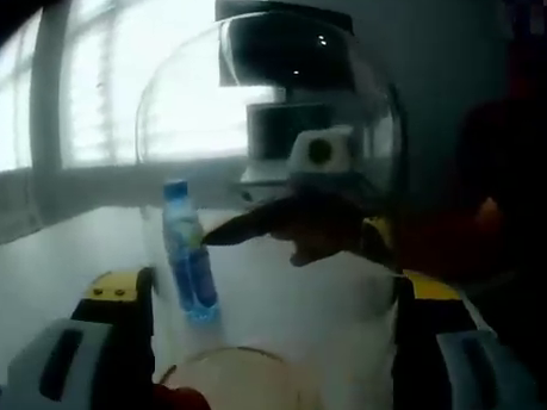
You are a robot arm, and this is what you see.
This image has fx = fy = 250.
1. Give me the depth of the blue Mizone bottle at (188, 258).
0.316 m.
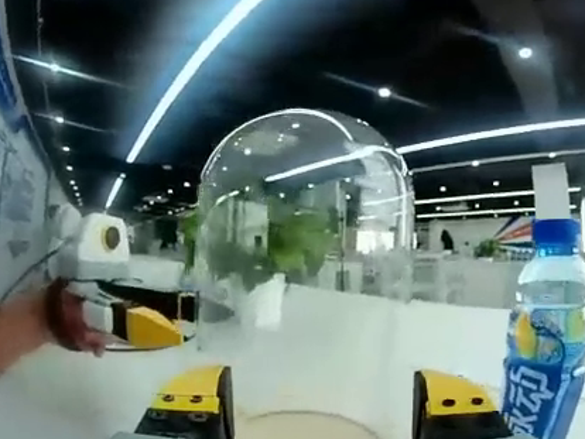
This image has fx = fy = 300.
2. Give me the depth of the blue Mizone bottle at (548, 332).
0.122 m.
